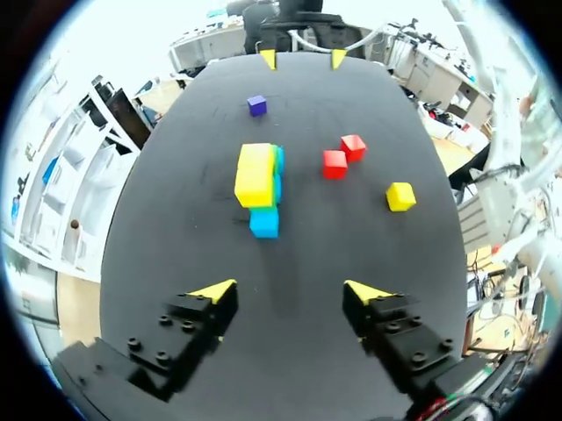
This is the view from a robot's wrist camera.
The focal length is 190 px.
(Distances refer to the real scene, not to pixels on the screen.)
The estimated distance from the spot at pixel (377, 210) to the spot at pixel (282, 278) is 0.162 m.
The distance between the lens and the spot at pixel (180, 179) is 0.278 m.
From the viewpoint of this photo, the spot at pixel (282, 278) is 0.216 m away.
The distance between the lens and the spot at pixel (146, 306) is 0.193 m.
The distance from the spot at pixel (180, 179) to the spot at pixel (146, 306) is 0.222 m.
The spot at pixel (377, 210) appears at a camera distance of 0.247 m.
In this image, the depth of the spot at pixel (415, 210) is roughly 0.245 m.
